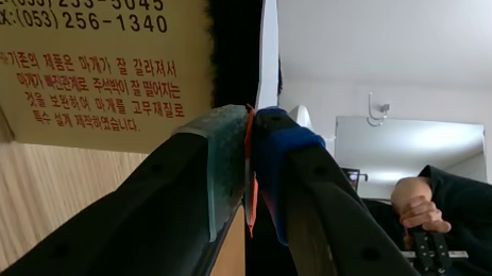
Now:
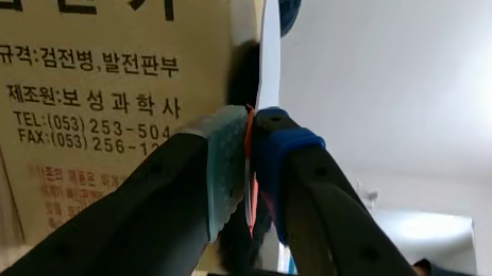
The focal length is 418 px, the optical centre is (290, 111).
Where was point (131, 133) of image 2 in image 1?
[103, 4]
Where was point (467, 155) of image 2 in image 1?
[480, 63]
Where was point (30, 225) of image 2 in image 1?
[16, 121]
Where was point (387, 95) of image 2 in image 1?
[398, 2]
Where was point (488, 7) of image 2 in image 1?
out of view
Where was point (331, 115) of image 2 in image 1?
[340, 26]
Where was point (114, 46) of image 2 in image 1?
out of view
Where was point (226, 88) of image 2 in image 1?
out of view
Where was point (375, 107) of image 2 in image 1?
[386, 16]
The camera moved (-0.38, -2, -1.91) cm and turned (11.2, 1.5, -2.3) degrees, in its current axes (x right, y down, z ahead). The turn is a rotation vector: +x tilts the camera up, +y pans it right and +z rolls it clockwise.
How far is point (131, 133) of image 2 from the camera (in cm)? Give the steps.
Match in image 1: (103, 4)
Lens distortion: small
With the camera's turn undone = (103, 4) rotated by (-11.2, -1.5, 2.3) degrees = (99, 80)
Shift in y = 80 − 133 = -53 px
Pixels from centre = 80 − 111 = -31 px
Depth = (focal length × move down − pixels from centre × move ahead) ÷ shift = (418 × (-2) − (-31) × (-1.91)) ÷ (-53) = (-836 − 59.21) ÷ (-53) = -895.21 ÷ (-53) = 16.9 cm
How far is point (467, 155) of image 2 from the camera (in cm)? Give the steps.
Match in image 1: (480, 63)
Lens distortion: small
With the camera's turn undone = (480, 63) rotated by (-11.2, -1.5, 2.3) degrees = (467, 152)
Shift in y = 152 − 155 = -3 px, too small to triangulate
Depth by eye ≈ 219.1 cm
